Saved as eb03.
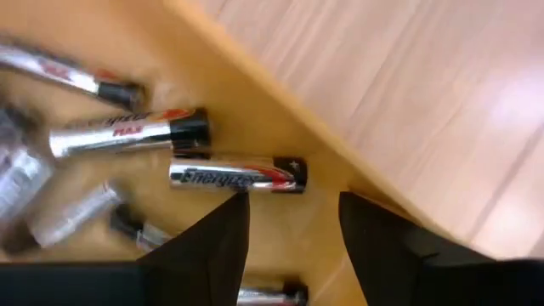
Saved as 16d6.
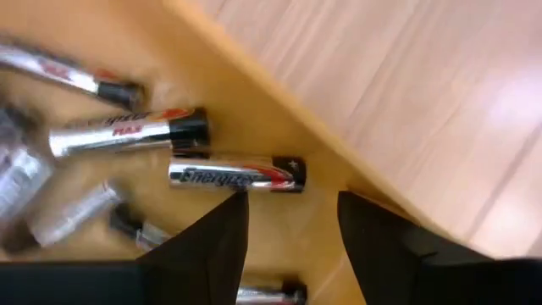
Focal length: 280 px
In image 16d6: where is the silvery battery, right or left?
Left
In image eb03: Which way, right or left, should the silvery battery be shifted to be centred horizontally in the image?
Right
